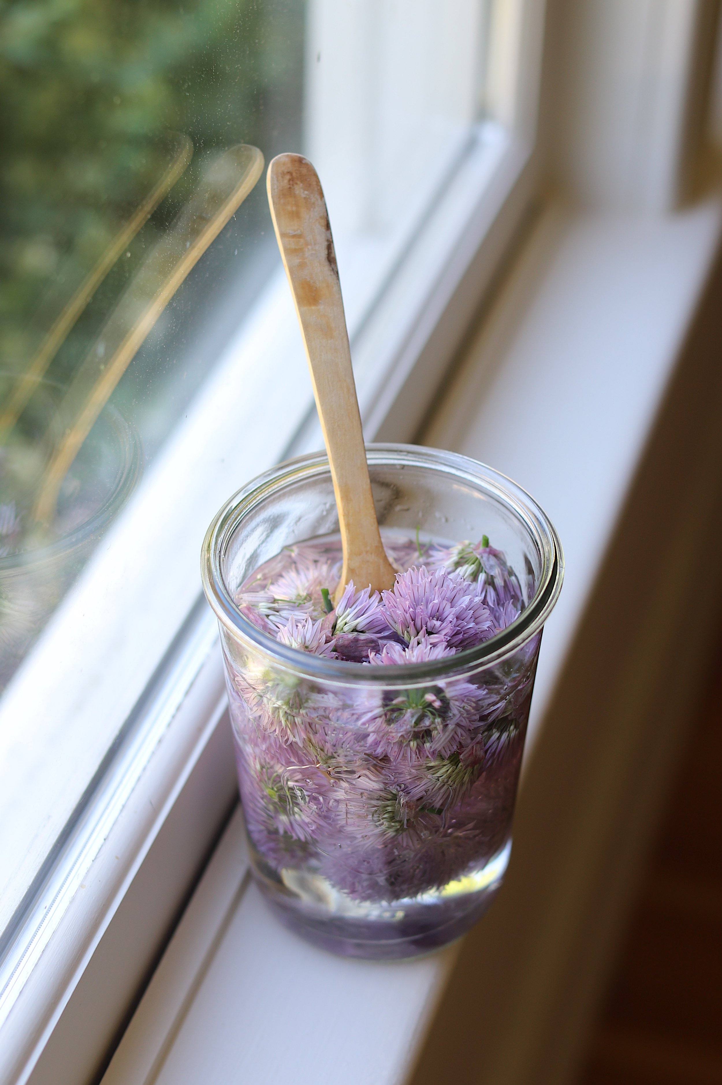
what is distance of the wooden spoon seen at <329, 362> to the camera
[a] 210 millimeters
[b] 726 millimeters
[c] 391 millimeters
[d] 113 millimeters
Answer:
c
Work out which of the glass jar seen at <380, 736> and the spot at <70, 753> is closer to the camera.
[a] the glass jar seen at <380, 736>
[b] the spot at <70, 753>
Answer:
a
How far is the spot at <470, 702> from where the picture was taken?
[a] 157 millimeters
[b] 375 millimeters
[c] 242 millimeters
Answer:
b
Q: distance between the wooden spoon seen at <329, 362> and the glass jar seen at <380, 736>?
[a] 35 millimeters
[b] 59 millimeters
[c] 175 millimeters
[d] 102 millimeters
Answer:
d
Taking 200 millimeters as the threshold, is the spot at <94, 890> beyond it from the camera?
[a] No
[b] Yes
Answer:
b
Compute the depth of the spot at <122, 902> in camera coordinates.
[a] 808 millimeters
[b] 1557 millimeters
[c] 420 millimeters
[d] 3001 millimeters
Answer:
c
